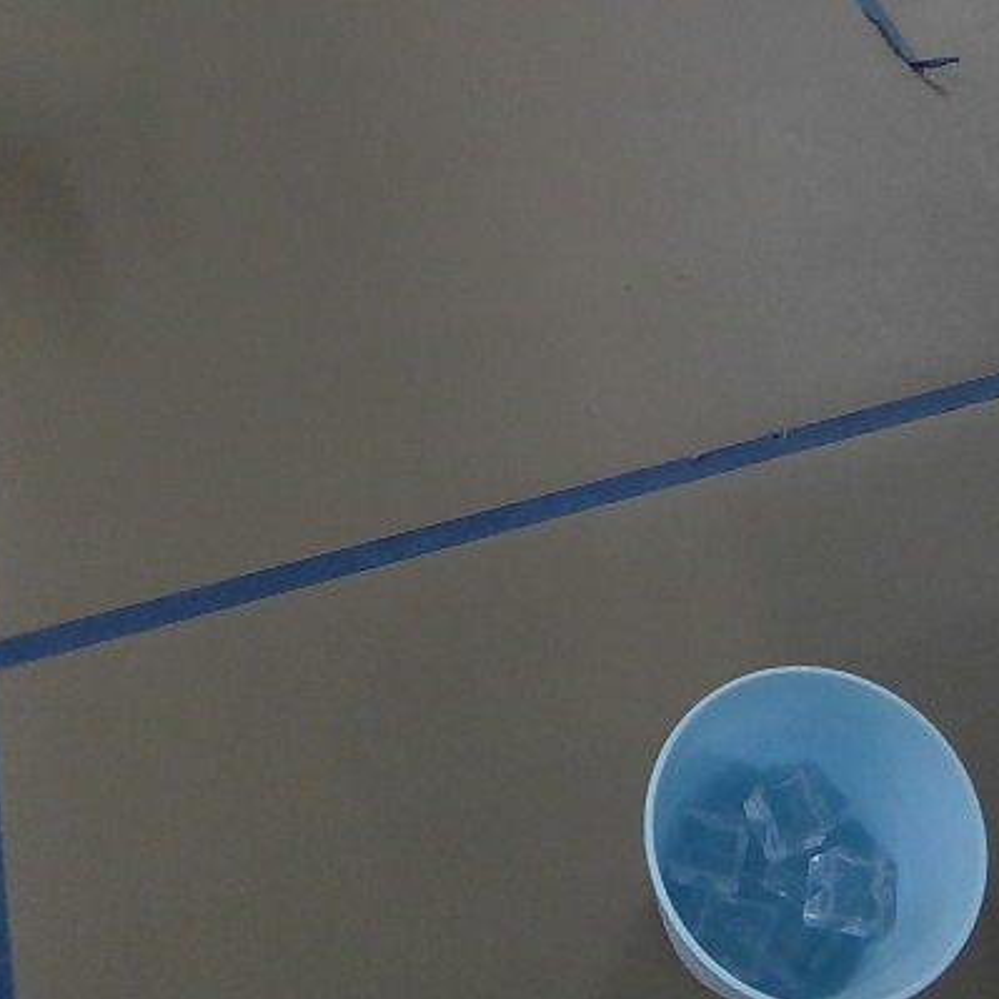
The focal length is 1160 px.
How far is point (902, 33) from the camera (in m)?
0.531
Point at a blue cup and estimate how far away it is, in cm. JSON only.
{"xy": [829, 719], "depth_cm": 29.4}
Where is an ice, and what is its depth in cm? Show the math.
Location: (792, 812)
Endpoints: (755, 830), (837, 793)
Size in pixels = √((837 − 755)² + (830 − 793)²) = 90 px
True size ≈ 2.5 cm
Depth = focal length × true size ÷ size in pixels = 1160 × 2.5 ÷ 90 = 32.2 cm
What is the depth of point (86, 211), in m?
0.440
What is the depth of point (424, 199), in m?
0.456
